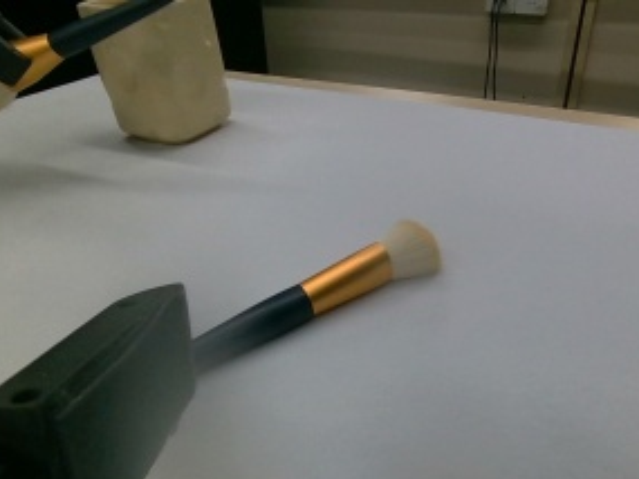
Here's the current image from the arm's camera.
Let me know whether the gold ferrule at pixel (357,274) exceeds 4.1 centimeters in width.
no
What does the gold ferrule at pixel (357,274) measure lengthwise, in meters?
0.04 meters
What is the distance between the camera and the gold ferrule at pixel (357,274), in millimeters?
236 millimeters
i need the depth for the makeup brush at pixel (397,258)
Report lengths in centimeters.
24 centimeters
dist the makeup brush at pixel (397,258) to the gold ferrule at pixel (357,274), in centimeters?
2 centimeters
